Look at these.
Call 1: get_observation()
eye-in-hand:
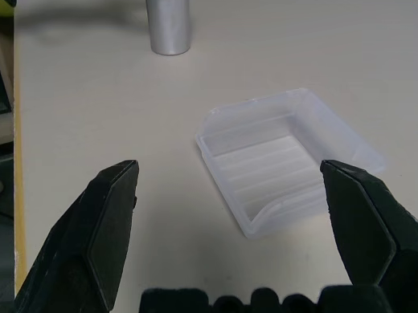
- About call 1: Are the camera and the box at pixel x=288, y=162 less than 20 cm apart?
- no
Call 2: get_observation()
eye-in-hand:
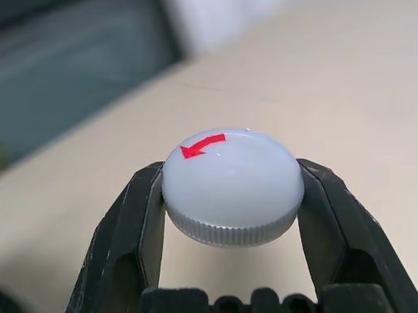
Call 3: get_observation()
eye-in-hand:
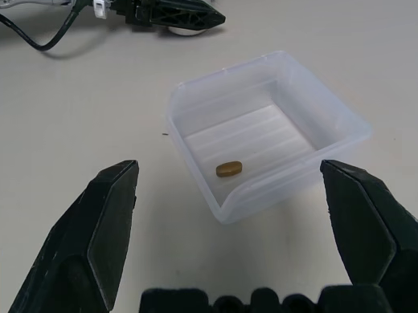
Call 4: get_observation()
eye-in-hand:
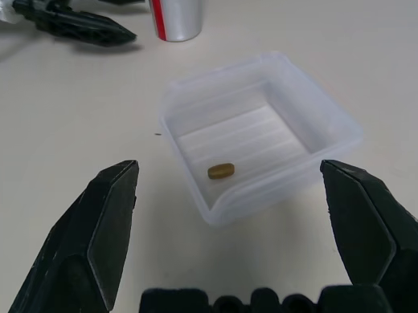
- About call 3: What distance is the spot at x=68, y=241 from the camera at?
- That's 7.5 cm.
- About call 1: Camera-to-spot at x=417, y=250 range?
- Approximately 7.4 cm.
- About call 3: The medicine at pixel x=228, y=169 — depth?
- Depth: 21.2 cm.
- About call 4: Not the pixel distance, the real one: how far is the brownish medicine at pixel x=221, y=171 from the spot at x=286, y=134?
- They're about 6.1 cm apart.
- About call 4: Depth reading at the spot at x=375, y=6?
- Roughly 34.9 cm.
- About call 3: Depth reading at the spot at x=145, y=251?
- 18.9 cm from the camera.
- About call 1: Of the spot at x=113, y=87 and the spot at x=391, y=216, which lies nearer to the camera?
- The spot at x=391, y=216 is closer.
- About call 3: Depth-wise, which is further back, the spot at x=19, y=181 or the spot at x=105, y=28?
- The more distant is the spot at x=105, y=28.
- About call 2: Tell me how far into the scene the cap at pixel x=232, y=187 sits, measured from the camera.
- Looks like 10.5 cm.
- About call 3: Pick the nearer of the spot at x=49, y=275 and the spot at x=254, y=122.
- I'd say the spot at x=49, y=275.
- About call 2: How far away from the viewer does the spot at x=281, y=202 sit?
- The depth is 10.3 cm.
